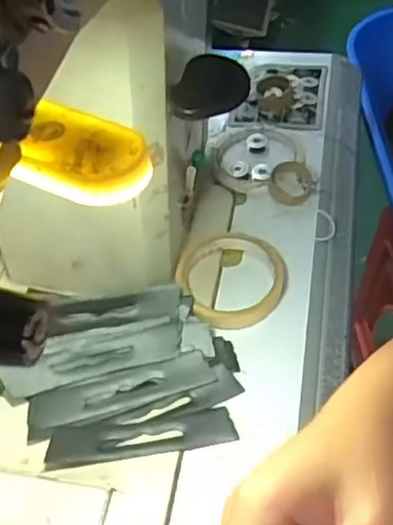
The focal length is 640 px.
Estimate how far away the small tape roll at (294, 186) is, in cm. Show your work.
Endpoints: (268, 184), (315, 184)
Actual size ≈ 4.4 cm
Size in pixels = 315 - 268 = 47 px
Depth = focal length × actual size / size in pixels = 640 × 4.4 / 47 = 59.9 cm
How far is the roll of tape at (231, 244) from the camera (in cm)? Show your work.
Endpoints: (175, 280), (287, 280)
Actual size ≈ 9.4 cm
Size in pixels = 287 - 175 = 112 px
Depth = focal length × actual size / size in pixels = 640 × 9.4 / 112 = 53.7 cm
